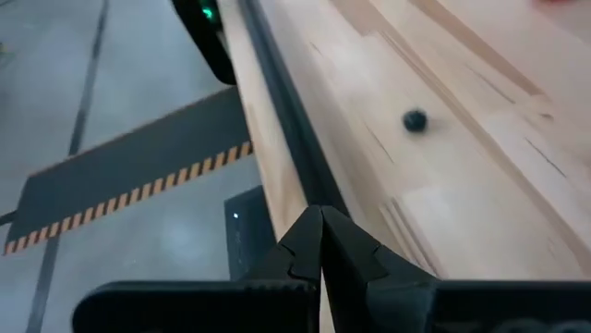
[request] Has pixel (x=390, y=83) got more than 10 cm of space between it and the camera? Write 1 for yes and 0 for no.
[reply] 1
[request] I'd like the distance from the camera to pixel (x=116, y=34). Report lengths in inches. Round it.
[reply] 92 in
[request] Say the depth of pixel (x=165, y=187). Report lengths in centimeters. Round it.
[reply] 139 cm
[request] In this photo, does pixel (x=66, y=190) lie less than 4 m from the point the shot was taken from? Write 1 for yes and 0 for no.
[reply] 1
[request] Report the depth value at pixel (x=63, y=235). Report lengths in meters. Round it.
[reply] 1.47 m
